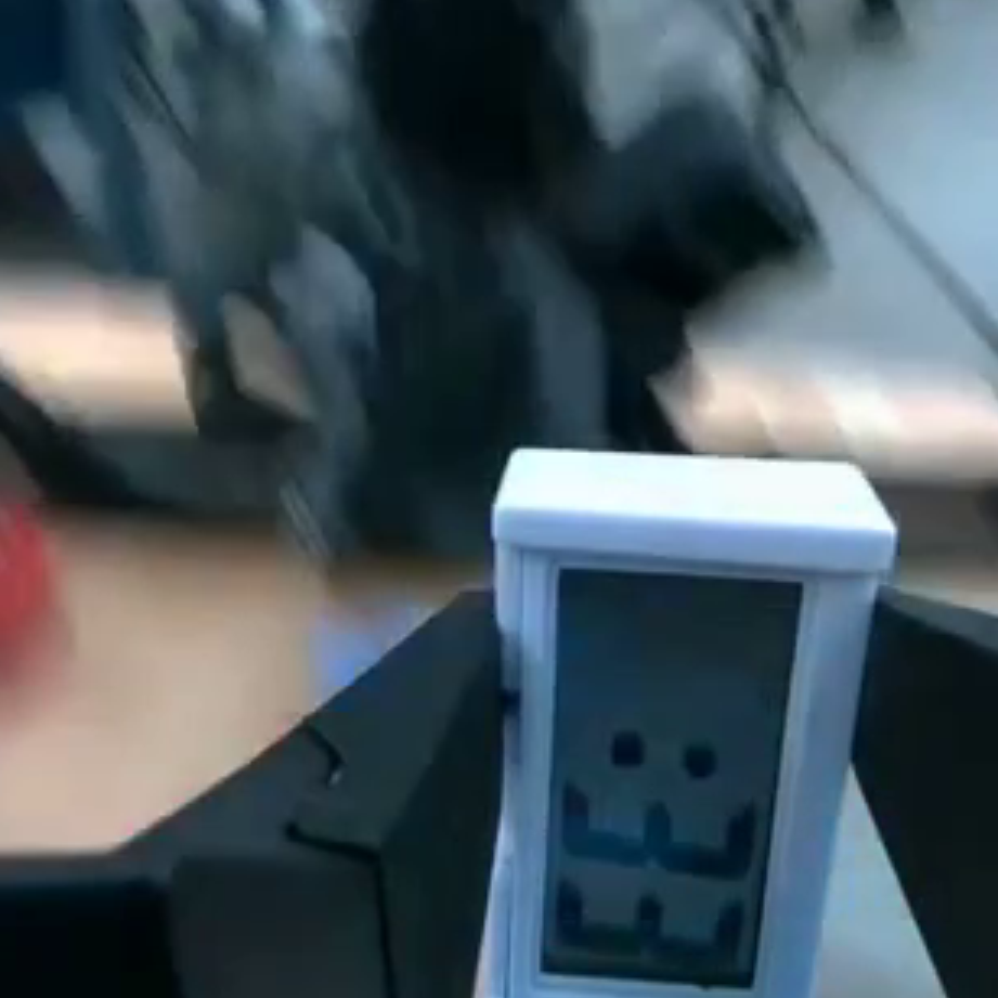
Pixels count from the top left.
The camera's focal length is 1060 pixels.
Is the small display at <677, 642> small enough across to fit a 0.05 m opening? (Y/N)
Y
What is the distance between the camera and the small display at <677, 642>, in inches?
3.7 in
